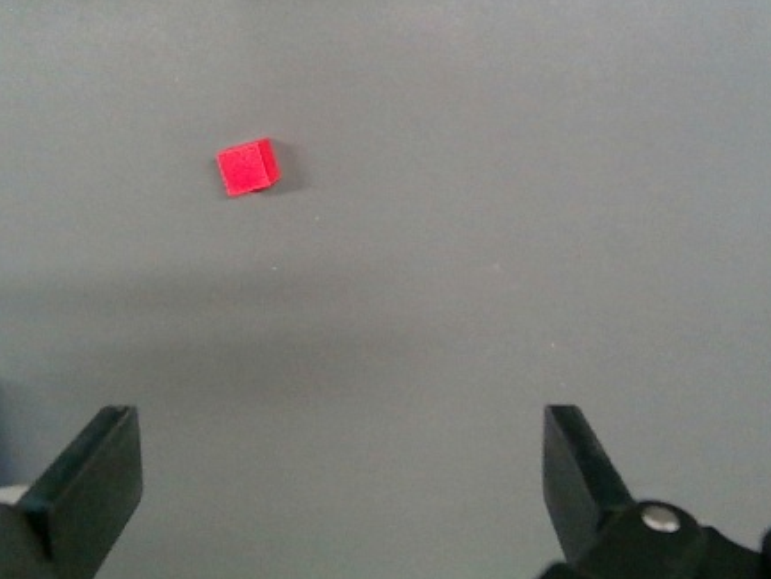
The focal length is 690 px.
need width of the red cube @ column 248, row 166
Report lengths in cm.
4.3 cm
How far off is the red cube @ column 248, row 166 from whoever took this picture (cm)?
55.2 cm
